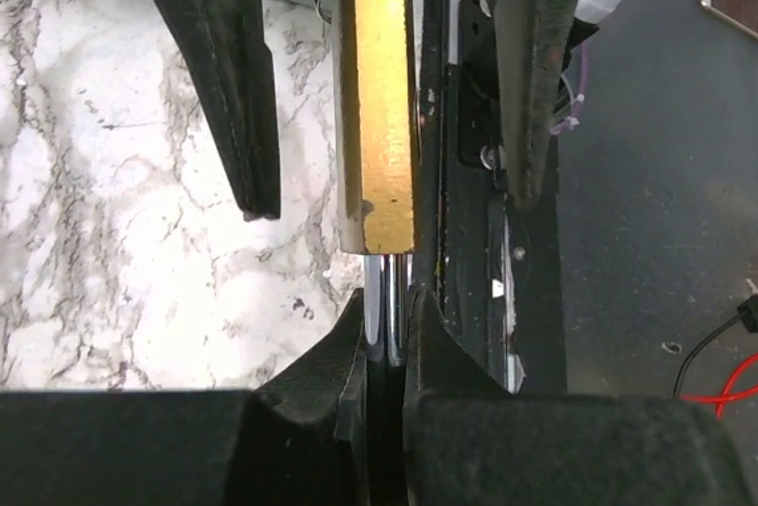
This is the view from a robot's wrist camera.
**What's the camera depth reading for the brass padlock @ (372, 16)? A rough figure will do.**
The z-distance from the camera to the brass padlock is 0.09 m.

